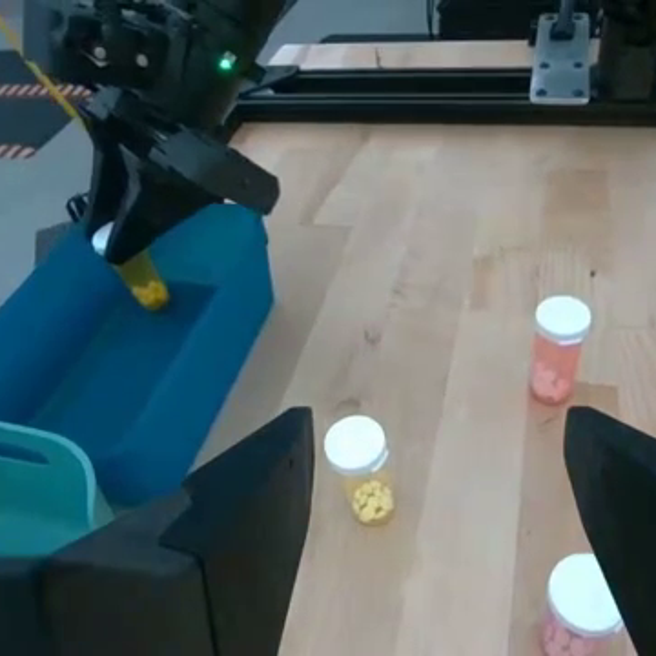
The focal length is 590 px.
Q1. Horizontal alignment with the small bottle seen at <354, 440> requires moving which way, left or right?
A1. left

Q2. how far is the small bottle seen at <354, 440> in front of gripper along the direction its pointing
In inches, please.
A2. 4.9

